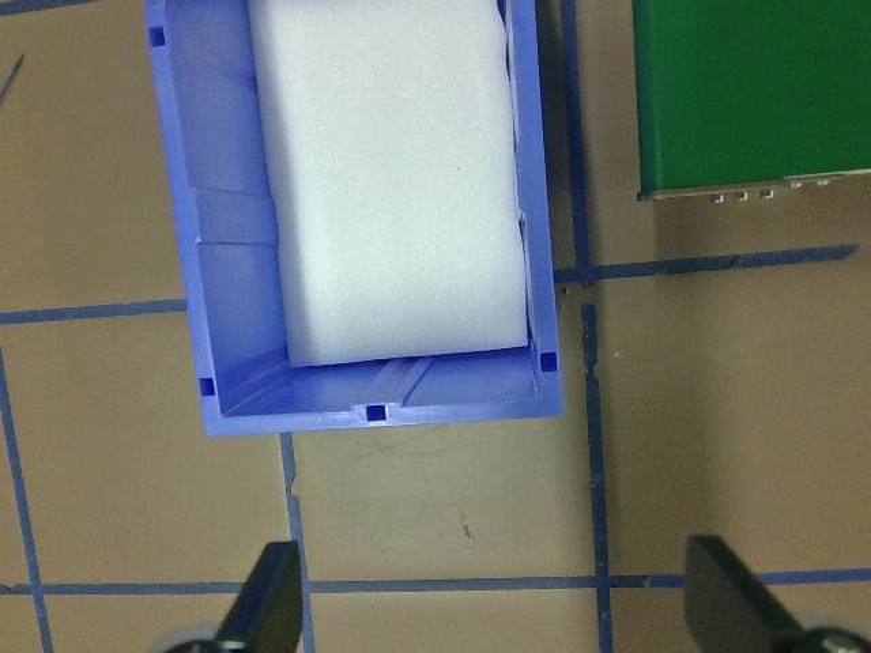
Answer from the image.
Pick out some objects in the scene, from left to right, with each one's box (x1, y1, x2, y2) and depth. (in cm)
- blue plastic bin: [147, 0, 562, 435], 36.7 cm
- white foam sheet: [249, 0, 527, 366], 42.8 cm
- green box: [634, 0, 871, 199], 36.0 cm

